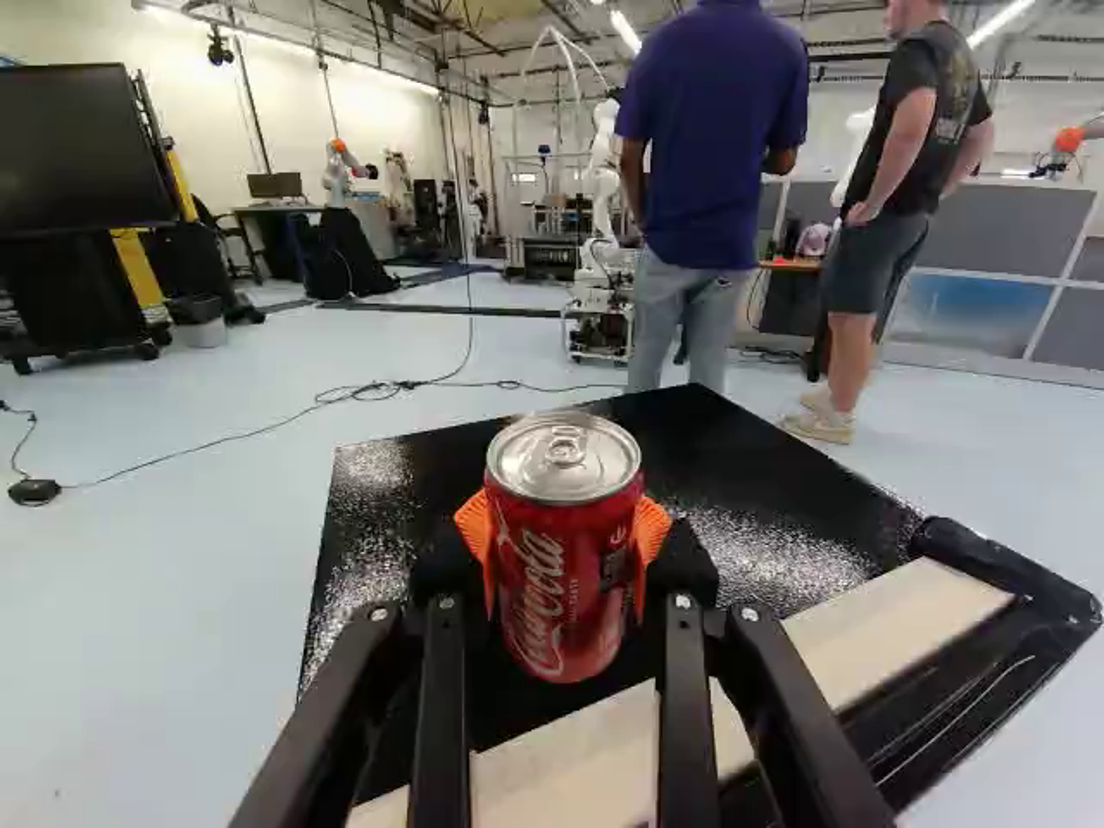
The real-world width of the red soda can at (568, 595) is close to 1.9 inches.
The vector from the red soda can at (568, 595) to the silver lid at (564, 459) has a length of 2.0 inches.
